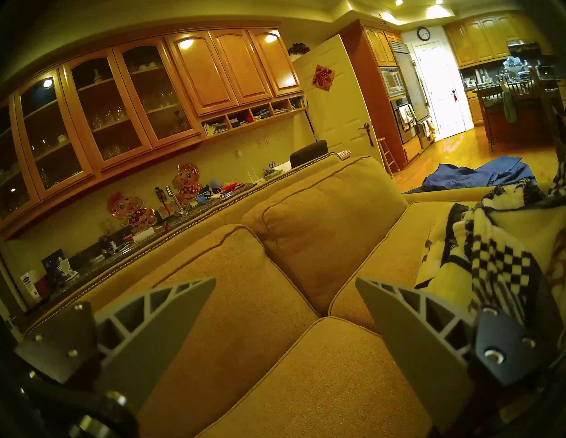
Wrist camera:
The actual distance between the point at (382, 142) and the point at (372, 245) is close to 3105 mm.
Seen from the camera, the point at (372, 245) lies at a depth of 633 mm.
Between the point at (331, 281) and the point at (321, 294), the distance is 43 mm.
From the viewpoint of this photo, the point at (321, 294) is 571 mm away.
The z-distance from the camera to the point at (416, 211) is 726 mm.
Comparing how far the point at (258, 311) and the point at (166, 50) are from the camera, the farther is the point at (166, 50).
